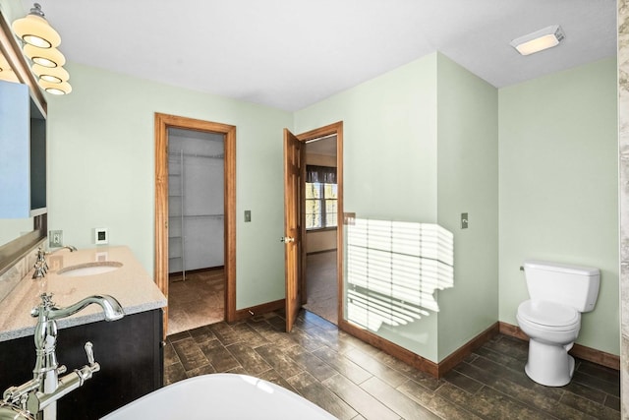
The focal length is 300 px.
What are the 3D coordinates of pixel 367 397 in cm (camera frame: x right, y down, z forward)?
(35, 125, 198)

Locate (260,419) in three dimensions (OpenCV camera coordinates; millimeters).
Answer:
(-190, 744, 1063)

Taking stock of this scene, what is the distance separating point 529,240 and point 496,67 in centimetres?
158

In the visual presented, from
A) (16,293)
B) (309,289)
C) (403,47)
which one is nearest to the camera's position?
(16,293)

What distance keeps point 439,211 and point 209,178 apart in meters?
4.43

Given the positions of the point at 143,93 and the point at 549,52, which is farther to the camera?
the point at 143,93

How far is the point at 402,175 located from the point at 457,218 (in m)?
0.57

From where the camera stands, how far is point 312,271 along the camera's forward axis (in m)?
5.47

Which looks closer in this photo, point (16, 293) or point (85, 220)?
point (16, 293)

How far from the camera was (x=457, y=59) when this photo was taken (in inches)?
92.9

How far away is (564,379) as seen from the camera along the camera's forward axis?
2129 mm

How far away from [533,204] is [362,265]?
167cm

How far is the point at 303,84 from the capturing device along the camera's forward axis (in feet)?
9.29

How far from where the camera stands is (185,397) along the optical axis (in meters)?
1.06

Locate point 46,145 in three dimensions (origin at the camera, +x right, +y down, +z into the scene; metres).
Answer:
(-1.86, -0.45, 2.08)

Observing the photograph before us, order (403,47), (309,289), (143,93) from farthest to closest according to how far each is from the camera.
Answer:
(309,289)
(143,93)
(403,47)

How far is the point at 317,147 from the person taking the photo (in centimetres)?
609

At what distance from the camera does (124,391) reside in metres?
1.19

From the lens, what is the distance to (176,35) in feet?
6.61

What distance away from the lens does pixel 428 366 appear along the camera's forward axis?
2.25 metres

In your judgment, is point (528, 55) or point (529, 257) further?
point (529, 257)

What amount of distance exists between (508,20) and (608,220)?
5.80 feet

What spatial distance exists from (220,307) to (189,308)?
14.5 inches
